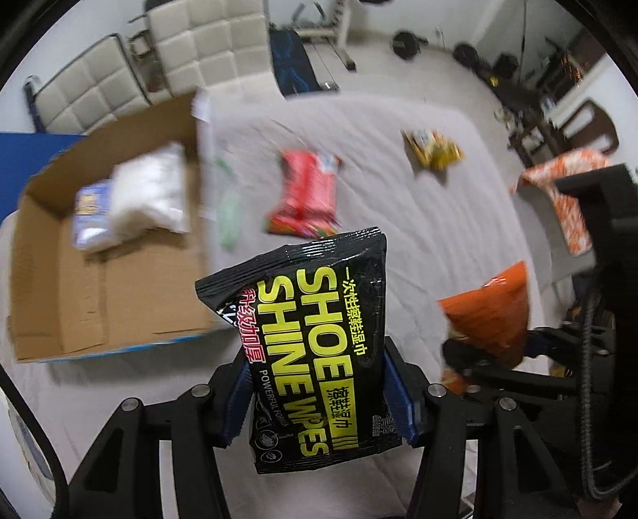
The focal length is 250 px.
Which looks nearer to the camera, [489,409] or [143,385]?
[489,409]

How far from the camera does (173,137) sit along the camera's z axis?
10.77 inches

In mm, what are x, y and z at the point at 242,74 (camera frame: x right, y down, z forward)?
(-295, -729, 771)

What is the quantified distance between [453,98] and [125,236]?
229.1 centimetres

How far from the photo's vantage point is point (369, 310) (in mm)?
97

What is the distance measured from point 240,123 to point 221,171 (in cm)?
9.1

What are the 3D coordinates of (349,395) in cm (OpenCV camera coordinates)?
(1.3, 5.6, 9.4)

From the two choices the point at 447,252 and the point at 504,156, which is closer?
the point at 447,252

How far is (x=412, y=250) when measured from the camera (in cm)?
33.5

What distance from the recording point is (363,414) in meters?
0.096

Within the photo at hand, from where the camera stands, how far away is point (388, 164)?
0.362 meters

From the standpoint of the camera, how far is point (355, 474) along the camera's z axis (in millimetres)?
251

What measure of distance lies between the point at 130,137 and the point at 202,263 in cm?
20.4

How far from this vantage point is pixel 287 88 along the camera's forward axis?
1.147 metres

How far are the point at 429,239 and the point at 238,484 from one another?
1.448ft

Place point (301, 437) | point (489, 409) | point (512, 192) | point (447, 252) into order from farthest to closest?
point (512, 192), point (447, 252), point (301, 437), point (489, 409)

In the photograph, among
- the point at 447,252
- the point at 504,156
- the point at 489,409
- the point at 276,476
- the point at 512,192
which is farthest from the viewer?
the point at 504,156

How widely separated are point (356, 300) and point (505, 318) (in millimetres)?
127

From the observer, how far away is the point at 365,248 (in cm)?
10.1

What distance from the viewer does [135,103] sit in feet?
1.973

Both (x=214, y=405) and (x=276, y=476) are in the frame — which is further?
(x=276, y=476)

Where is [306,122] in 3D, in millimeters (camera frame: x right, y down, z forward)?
(-20, -215, 358)

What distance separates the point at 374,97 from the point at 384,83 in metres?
1.502
